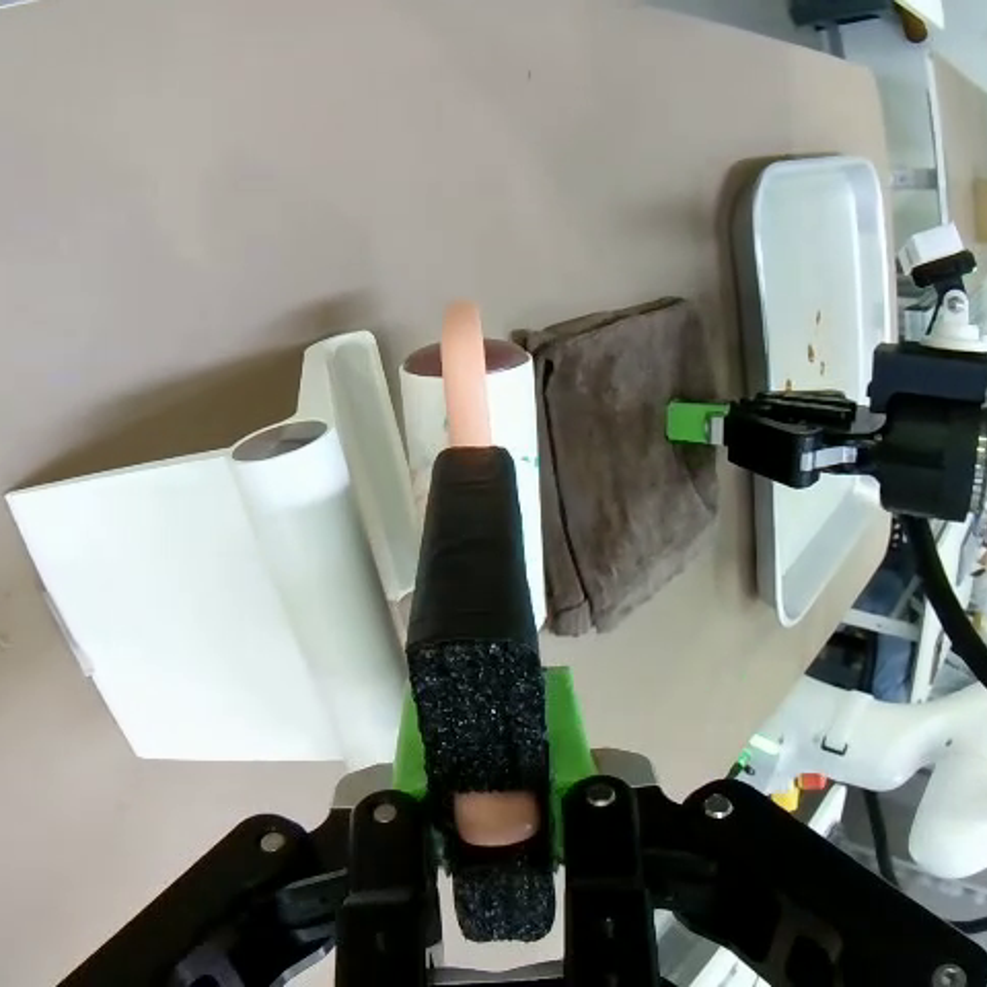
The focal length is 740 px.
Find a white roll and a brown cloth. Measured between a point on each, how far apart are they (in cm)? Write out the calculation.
White roll: pixel (290, 467), depth ≈ 15.6 cm
Brown cloth: pixel (628, 494), depth ≈ 39.5 cm
Difference in the image plane ≈ 11.8 cm
Depth difference = 39.5 - 15.6 = 23.9 cm
Distance = √(difference in the image plane² + depth difference²) = √(11.8² + 23.9²) = 26.7 cm
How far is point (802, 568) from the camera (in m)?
0.624
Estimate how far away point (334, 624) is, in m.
0.175
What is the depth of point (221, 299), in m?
0.226
